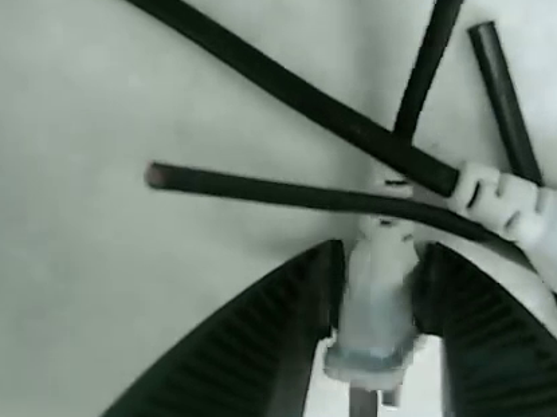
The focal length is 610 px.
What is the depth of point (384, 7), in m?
0.11
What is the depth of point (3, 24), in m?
0.11
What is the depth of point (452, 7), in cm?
9.6
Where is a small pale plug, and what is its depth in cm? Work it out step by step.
Location: (373, 315)
Edges: (339, 321), (417, 340)
Apparent span = sqrt((417 - 339)^2 + (340 - 321)^2) = 80 px
Actual span: about 1.5 cm
Depth = focal length * actual span / apparent span = 610 * 1.5 / 80 = 11.4 cm
